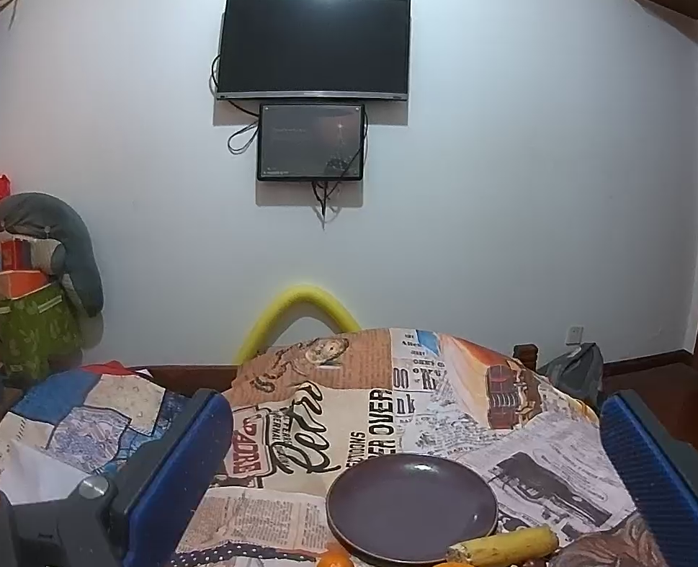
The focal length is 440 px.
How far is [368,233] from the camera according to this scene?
5.672 ft

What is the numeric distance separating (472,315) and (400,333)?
3.127ft

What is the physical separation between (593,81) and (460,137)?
73.9 centimetres

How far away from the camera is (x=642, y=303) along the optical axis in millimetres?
1936

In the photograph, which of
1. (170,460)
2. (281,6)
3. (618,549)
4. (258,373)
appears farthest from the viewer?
(281,6)

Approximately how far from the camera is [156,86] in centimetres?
152.8

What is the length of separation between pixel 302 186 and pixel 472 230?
0.71 metres

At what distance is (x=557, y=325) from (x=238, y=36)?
6.094 ft

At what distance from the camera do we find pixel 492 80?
1630mm

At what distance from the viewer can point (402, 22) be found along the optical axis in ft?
4.88

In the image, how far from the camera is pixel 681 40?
1622mm

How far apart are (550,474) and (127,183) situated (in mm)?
1719

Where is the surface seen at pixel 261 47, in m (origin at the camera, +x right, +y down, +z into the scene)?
(-0.353, -0.864, 1.467)

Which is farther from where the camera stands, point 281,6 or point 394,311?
point 394,311

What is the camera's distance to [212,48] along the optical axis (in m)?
1.52

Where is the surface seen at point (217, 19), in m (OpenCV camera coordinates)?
(-0.566, -1.030, 1.492)

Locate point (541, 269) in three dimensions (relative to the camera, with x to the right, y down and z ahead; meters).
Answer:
(0.846, -0.058, 1.831)

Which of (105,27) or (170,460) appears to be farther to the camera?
(105,27)

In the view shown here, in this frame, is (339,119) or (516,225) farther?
(516,225)

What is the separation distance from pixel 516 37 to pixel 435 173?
72.2cm

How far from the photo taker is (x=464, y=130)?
166.9 cm

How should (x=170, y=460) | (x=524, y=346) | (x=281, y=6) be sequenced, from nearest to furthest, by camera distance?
(x=170, y=460) → (x=524, y=346) → (x=281, y=6)

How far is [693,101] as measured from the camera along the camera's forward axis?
170.4cm
